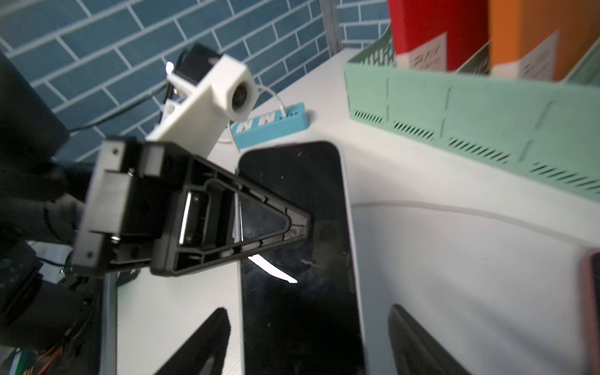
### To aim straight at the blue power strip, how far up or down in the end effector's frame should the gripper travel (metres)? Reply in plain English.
In the tool frame, the up-or-down offset from the tool line to the blue power strip is 0.007 meters up.

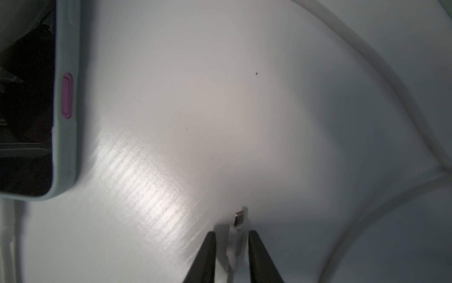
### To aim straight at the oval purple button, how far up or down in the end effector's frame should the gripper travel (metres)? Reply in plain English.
In the tool frame, the up-or-down offset from the tool line to the oval purple button is 0.077 meters up.

